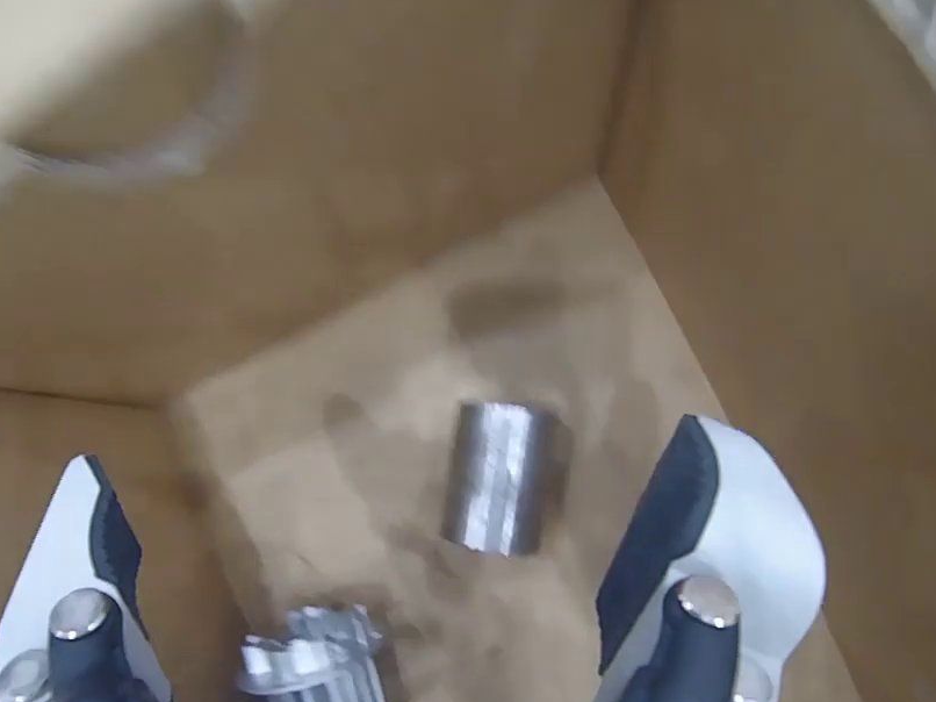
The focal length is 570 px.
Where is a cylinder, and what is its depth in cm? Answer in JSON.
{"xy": [502, 470], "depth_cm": 19.8}
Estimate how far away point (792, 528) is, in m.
0.080
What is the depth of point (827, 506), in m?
0.175
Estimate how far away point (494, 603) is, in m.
0.242
